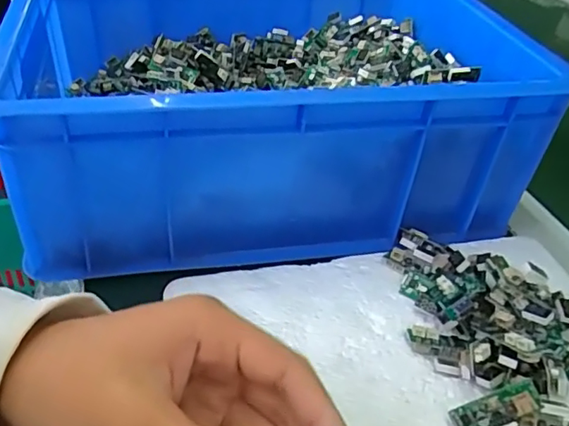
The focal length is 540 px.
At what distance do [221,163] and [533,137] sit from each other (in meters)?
0.192

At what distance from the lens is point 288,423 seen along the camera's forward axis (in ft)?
0.740

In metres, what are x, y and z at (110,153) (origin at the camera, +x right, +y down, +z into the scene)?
(-0.094, -0.032, 0.286)

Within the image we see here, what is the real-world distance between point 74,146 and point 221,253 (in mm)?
123

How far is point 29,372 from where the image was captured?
0.651 ft

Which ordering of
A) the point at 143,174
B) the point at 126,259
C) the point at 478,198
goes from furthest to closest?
the point at 478,198, the point at 126,259, the point at 143,174

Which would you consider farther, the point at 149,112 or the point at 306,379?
the point at 149,112

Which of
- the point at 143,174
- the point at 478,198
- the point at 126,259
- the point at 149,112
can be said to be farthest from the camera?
the point at 478,198

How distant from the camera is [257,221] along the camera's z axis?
35.1cm

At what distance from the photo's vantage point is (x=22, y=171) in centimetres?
28.0

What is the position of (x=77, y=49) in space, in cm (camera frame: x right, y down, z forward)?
(-18.9, -14.9, 47.5)

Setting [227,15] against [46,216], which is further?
[227,15]

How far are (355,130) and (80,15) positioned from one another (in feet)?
0.952

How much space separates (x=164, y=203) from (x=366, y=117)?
0.127 meters

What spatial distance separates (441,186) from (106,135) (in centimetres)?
22.9

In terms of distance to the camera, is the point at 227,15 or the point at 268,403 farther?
the point at 227,15

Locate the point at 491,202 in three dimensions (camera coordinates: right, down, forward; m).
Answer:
(0.140, -0.008, 0.384)

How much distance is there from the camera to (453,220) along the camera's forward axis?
0.402 meters

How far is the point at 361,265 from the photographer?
1.144 ft

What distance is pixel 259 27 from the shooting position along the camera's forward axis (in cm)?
49.4

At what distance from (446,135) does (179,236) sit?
178mm

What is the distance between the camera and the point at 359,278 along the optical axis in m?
0.342

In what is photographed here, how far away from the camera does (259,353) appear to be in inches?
8.46
